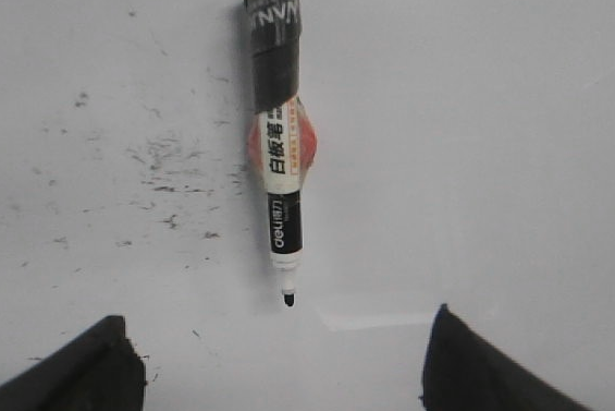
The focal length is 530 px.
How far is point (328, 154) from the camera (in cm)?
24.5
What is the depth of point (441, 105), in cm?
24.1
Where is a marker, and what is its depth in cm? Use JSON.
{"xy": [274, 15], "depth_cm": 19.7}
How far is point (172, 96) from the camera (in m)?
0.229
